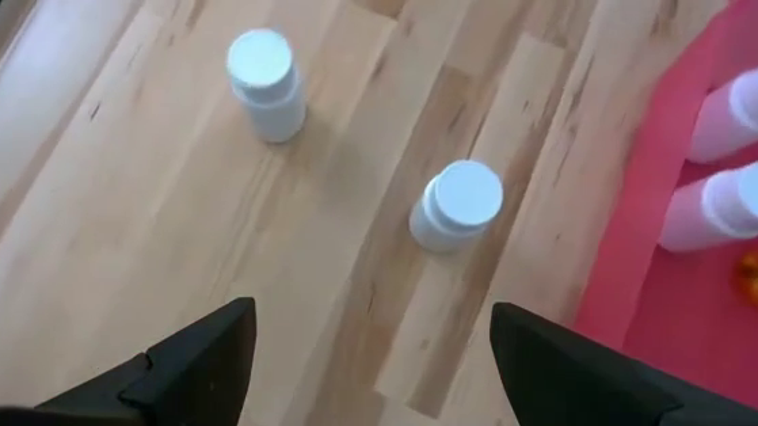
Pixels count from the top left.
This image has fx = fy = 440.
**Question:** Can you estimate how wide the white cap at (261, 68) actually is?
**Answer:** 1.4 in

